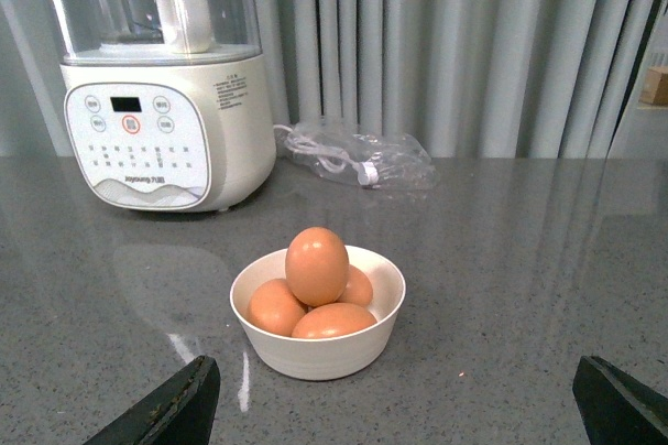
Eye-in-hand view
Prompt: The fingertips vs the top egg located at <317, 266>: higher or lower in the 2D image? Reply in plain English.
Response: In the 2D image, the fingertips appear lower than the top egg located at <317, 266>.

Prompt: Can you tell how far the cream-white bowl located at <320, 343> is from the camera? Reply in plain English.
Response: Its depth is about 25.3 cm.

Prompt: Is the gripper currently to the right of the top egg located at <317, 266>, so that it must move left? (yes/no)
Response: Yes

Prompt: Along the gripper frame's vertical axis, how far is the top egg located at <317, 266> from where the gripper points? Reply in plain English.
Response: Move the gripper 6.7 cm down.

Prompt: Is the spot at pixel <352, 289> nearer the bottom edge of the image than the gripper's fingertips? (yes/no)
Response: No.

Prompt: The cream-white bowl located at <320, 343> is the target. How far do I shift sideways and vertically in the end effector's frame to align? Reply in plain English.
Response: Shift 2.7 cm left and 9.3 cm down.

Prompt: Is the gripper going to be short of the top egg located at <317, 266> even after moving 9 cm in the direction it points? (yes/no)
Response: Yes

